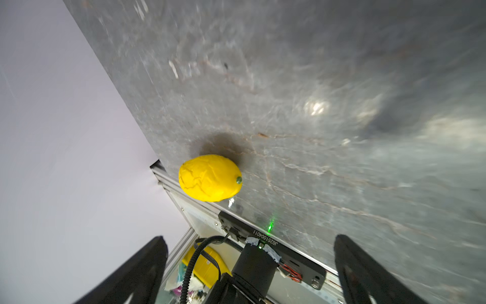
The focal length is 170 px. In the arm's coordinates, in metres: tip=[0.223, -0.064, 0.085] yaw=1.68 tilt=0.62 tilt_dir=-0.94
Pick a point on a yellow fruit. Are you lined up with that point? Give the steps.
Yellow fruit: pixel (210, 175)
Where the gripper would land if lowered vertically: (294, 153)
Offset right in the image ≈ -0.068 m
Offset up in the image ≈ -0.035 m
Image right, in the arm's axes = (cos(yaw), sin(yaw)) = (cos(1.68), sin(1.68)) = (-0.109, 0.994)
Image up, in the arm's axes = (-sin(yaw), cos(yaw)) = (-0.994, -0.109)
Move = offset right · image right + offset up · image up = -0.068 · (-0.109, 0.994) + (-0.035) · (-0.994, -0.109) = (0.042, -0.064) m
Goal = tip + move = (0.223, -0.064) + (0.042, -0.064) = (0.265, -0.128) m
Length of the move = √(0.042² + (-0.064)²) = 0.077 m
Lined up (within 0.02 m)? 0.077 ≥ 0.02, so no
